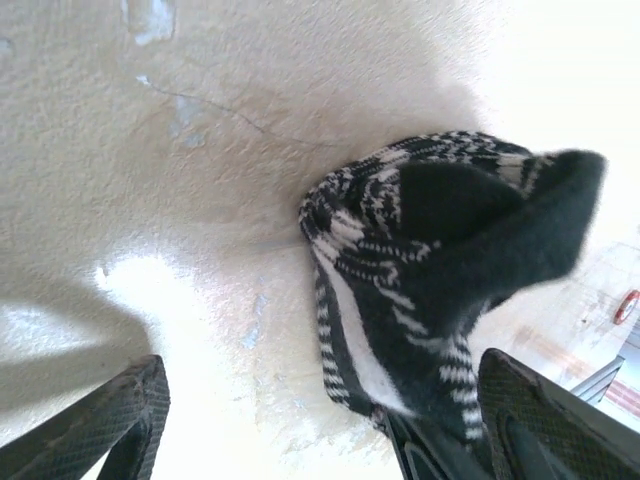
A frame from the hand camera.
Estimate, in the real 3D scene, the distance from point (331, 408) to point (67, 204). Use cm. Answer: 12.7
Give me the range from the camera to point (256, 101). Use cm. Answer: 8.9
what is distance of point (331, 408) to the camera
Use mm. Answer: 160
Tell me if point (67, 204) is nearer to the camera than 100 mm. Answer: yes
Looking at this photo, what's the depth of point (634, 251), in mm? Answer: 328
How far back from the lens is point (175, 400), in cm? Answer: 11.2
